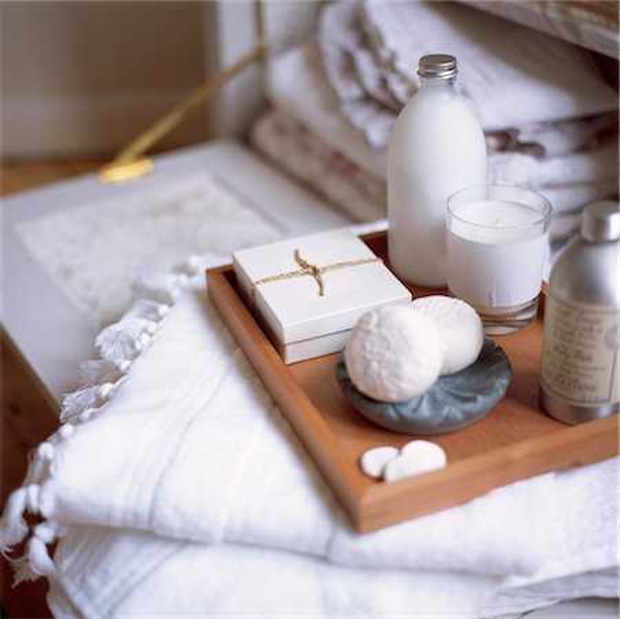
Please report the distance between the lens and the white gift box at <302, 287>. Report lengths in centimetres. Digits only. 109.0
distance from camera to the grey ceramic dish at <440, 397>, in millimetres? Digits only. 993
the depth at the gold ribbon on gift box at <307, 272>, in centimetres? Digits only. 110.8
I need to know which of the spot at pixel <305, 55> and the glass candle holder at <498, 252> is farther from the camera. spot at pixel <305, 55>
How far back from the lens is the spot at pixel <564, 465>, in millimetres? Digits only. 981
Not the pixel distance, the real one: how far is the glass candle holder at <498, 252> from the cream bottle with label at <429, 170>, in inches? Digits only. 3.7
